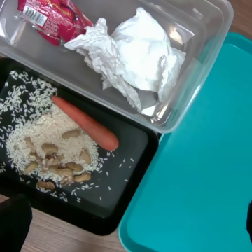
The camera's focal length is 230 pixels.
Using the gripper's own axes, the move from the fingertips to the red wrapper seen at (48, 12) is 13.4 centimetres to the left, 7.6 centimetres up and 30.1 centimetres forward.
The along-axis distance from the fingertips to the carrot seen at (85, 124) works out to 24.9 centimetres.
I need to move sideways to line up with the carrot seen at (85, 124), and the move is 8.4 centimetres to the left.
